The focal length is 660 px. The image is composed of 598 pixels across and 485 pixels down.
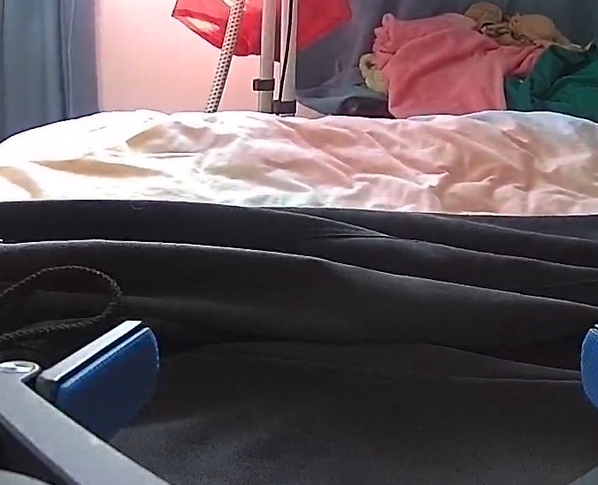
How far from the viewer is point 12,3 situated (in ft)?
6.137

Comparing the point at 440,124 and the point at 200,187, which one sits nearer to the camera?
the point at 200,187

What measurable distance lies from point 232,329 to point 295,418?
0.241 ft

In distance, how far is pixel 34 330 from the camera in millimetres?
386

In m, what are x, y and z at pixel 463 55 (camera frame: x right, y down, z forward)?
(0.433, -0.496, 1.682)

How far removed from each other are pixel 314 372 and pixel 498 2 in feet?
5.854

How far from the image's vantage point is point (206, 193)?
2.154ft

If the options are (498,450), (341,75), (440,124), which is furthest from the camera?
(341,75)

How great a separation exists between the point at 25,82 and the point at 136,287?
1808 millimetres

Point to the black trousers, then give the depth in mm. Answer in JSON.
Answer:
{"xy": [365, 290], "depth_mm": 435}

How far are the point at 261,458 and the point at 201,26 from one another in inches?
54.93

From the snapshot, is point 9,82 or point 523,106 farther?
point 9,82

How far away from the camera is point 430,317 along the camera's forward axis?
424 mm

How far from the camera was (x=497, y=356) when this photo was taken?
0.423 metres

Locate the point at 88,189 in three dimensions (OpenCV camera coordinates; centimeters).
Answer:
(-21.0, -4.9, 63.9)

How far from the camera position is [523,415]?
37.7 cm

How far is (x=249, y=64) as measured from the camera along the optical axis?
1674mm

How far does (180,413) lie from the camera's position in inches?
14.78
